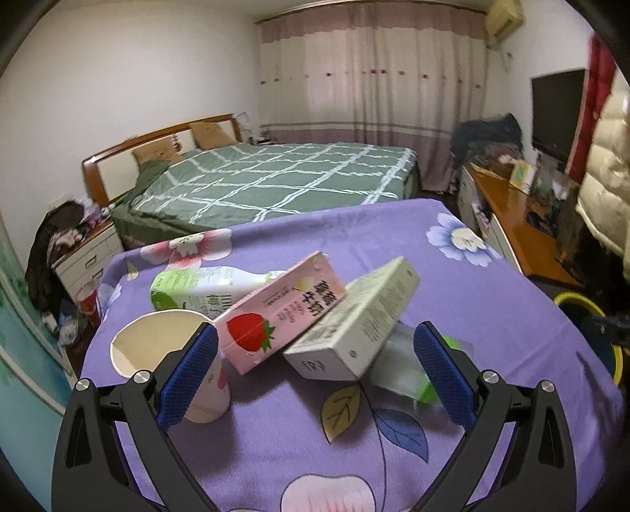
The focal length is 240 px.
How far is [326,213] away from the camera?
1.291 ft

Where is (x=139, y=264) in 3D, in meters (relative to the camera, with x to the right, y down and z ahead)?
(-0.294, 0.008, 0.337)

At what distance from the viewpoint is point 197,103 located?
2.039 meters

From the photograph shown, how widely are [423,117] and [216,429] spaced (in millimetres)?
3055

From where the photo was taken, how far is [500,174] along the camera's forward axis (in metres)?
1.351

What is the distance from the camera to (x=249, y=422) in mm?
155

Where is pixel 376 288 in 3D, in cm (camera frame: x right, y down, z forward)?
(4.8, 2.2, 17.6)

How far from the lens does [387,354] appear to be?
15.4 cm

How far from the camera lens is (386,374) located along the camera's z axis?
0.490 feet

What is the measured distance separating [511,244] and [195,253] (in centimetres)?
96.8

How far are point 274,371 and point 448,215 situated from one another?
1.274 feet

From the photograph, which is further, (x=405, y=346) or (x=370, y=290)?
(x=370, y=290)

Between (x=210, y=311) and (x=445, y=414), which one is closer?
(x=445, y=414)

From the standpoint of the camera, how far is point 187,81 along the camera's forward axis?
70.88 inches

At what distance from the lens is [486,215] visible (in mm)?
1132

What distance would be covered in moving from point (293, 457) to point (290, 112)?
3454 millimetres

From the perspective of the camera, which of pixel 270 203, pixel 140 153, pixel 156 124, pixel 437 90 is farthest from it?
pixel 437 90

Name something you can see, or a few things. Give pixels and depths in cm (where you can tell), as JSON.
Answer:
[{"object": "green checked cover", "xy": [276, 181], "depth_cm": 125.3}, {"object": "pale green box", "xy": [362, 319], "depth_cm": 15.5}, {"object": "clear green-capped bottle", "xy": [410, 374]}, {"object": "nightstand", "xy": [83, 256]}, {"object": "purple cloth table", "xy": [492, 292], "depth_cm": 24.7}, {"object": "white paper cup", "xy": [165, 351]}]
